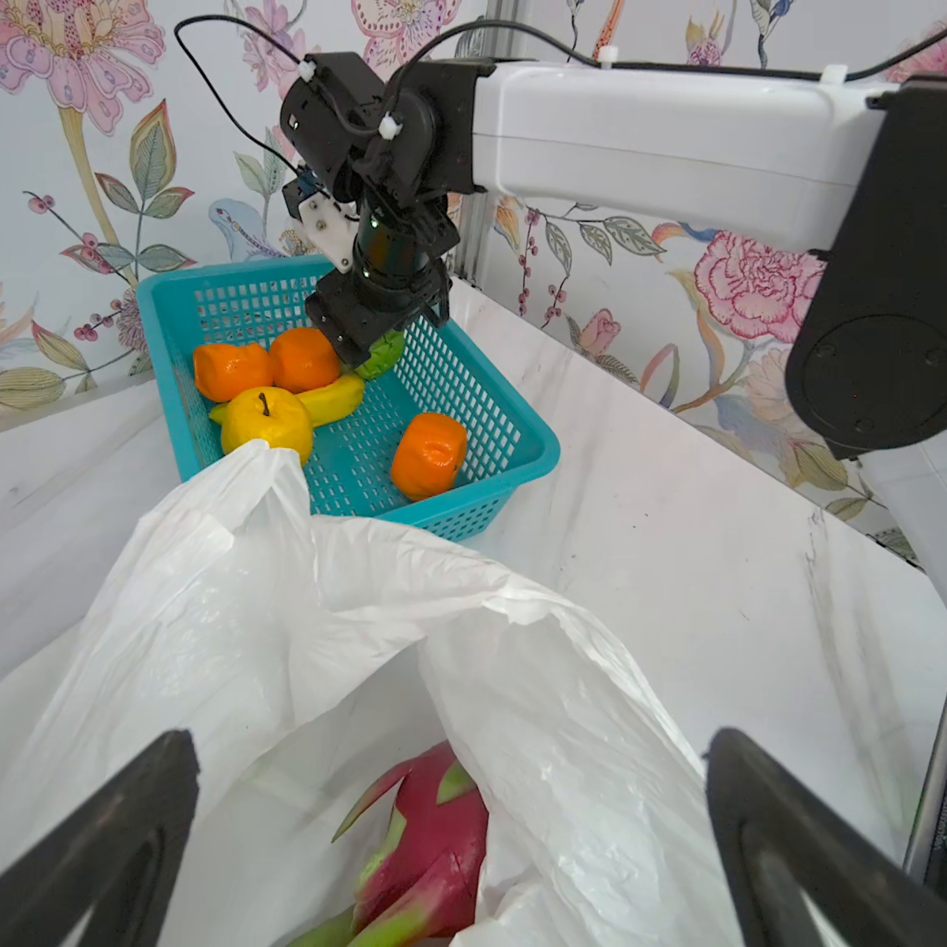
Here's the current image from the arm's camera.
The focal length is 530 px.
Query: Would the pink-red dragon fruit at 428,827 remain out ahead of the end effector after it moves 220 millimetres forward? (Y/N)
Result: N.
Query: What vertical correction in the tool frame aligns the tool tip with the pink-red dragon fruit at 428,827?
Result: 177 millimetres down in the wrist view.
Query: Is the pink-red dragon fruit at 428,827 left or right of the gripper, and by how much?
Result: 10 millimetres left to line up with the pink-red dragon fruit at 428,827.
